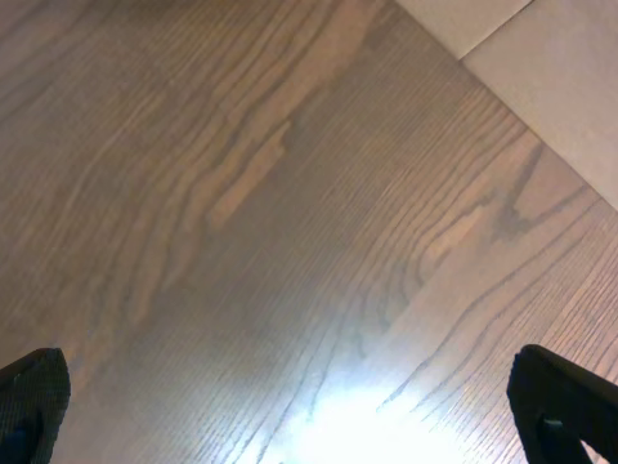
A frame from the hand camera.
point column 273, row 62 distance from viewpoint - 0.38 m
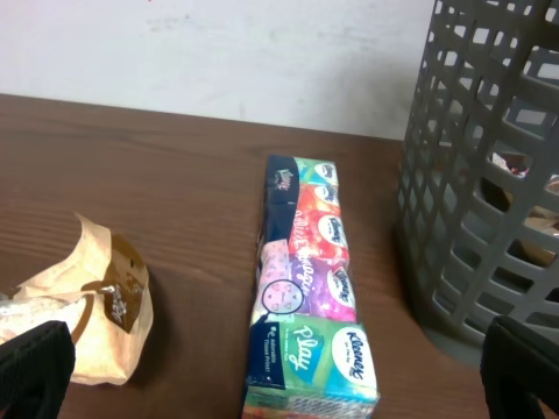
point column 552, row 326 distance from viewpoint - 0.25 m
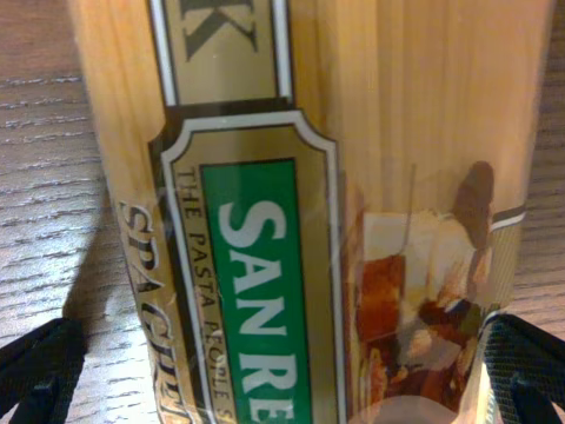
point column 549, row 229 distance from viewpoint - 0.10 m
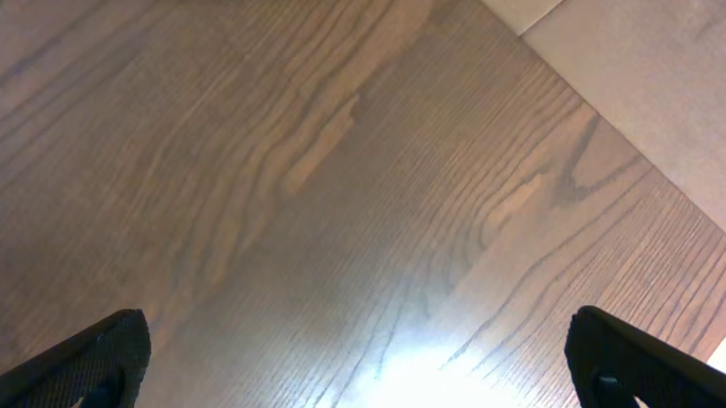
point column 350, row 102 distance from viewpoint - 0.38 m
